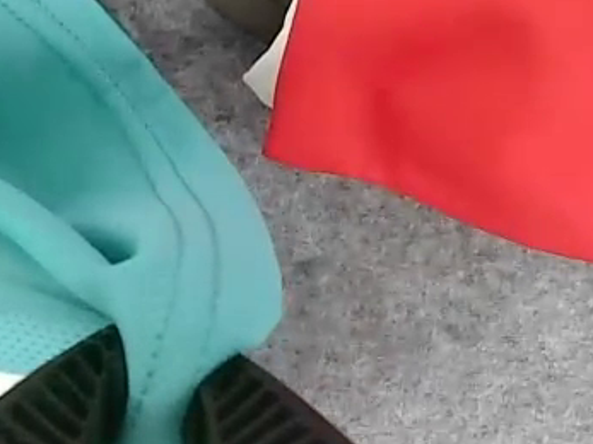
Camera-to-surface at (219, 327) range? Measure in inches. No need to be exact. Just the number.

5

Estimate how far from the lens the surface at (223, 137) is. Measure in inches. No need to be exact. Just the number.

8

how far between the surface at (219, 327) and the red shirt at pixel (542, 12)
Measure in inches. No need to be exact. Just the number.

3

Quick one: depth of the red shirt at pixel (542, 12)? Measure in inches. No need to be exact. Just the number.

6

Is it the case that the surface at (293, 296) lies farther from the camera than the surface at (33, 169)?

yes

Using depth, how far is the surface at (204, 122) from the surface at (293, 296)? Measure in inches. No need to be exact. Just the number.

2

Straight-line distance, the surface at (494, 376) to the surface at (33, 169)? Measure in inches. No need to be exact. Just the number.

6

